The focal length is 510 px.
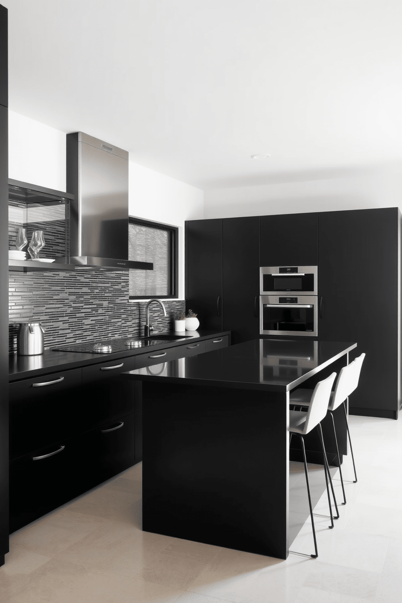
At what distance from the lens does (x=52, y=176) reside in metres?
3.95

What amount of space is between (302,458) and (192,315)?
97.7 inches

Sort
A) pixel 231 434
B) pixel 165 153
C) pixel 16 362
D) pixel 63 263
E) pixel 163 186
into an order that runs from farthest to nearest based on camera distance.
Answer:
pixel 163 186 > pixel 165 153 > pixel 63 263 > pixel 16 362 > pixel 231 434

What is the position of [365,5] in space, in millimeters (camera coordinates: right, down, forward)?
(765, -1375, 2375)

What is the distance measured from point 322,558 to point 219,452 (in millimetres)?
701

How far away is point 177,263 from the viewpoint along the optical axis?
601 cm

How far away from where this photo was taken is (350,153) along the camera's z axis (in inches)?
192

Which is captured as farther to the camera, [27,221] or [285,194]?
[285,194]

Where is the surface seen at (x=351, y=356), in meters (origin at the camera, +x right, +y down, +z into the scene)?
(1.53, 0.56, 5.20)

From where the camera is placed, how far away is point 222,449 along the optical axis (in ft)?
8.46

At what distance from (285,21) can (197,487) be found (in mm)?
2362

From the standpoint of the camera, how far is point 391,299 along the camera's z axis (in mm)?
5156

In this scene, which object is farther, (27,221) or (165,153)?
(165,153)

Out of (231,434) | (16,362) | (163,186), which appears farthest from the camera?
(163,186)

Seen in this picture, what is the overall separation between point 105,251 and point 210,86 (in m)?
1.68

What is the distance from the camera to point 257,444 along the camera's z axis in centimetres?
249

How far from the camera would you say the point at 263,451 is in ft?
8.13

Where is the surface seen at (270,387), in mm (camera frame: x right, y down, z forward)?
(305, 378, 2254)

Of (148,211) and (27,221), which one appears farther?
(148,211)

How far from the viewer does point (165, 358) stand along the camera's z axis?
4.25m

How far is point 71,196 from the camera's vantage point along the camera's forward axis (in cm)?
393

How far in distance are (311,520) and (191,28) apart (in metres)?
2.57

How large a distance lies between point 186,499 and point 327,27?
98.4 inches
